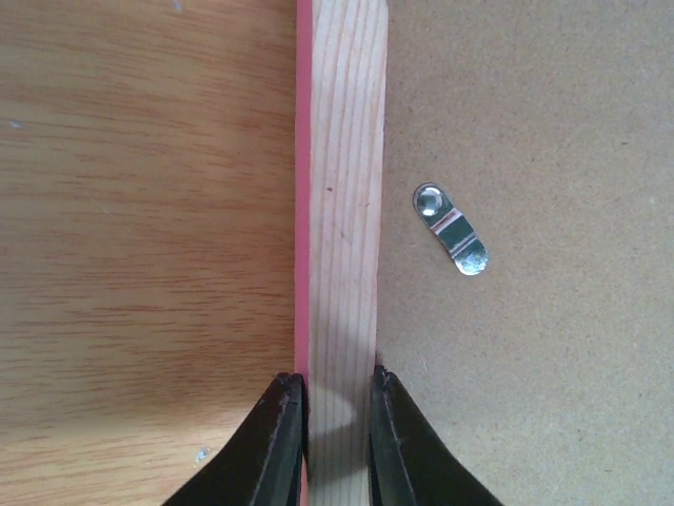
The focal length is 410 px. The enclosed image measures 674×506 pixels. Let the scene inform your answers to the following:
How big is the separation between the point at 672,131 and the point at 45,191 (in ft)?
0.574

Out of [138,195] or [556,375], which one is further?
[556,375]

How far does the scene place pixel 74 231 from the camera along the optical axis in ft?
0.309

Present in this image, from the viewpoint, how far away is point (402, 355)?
11.5cm

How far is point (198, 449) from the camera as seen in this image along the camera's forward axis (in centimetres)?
10.9

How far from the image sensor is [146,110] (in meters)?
0.093

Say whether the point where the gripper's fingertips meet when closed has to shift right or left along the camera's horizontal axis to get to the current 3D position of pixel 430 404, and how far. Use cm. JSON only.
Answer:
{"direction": "right", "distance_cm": 2.8}

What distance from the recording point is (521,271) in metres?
0.122

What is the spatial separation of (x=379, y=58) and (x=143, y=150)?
0.057 meters

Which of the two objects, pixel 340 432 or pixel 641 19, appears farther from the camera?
pixel 641 19

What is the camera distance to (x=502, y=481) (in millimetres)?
135

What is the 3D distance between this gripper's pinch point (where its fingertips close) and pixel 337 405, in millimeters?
10

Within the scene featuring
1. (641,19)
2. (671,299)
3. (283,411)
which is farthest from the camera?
(671,299)

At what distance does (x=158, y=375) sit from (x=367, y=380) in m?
0.054

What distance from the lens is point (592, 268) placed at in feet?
0.421

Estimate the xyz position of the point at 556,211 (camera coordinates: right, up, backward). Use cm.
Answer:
(6.6, 1.1, -12.2)

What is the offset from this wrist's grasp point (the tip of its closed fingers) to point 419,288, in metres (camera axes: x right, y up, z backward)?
(0.023, 0.023, -0.019)

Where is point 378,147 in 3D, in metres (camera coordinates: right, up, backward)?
(0.009, 0.021, -0.085)

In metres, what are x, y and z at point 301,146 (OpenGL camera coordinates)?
(-0.007, 0.023, -0.091)

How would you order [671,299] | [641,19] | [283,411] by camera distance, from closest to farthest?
[283,411]
[641,19]
[671,299]

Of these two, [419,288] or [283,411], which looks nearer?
[283,411]

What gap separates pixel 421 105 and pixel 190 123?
58 millimetres

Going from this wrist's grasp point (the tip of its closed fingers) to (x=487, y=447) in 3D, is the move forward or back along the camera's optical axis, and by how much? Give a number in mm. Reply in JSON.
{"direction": "forward", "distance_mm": 35}

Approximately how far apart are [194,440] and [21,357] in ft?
0.151

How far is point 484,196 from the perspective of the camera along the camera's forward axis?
0.378 feet

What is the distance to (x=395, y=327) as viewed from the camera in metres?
0.114

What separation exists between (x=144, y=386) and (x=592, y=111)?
14.5cm
